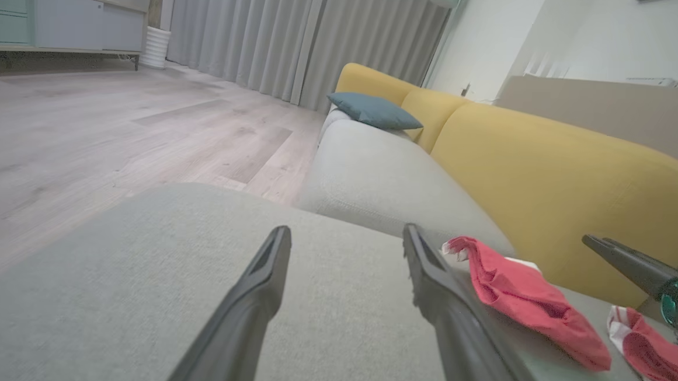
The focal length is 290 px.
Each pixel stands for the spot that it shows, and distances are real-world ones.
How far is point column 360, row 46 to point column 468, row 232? Best guess: 335.1 cm.
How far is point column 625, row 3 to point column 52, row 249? Best guess: 227.0 cm.
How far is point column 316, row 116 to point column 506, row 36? Best guess: 203.1 cm.
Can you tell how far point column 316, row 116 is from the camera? The camera is 338.4 cm from point column 316, row 116.
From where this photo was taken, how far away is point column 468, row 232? Depth: 67.9 cm.
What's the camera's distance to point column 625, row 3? The camera is 136.3 cm from point column 625, row 3.
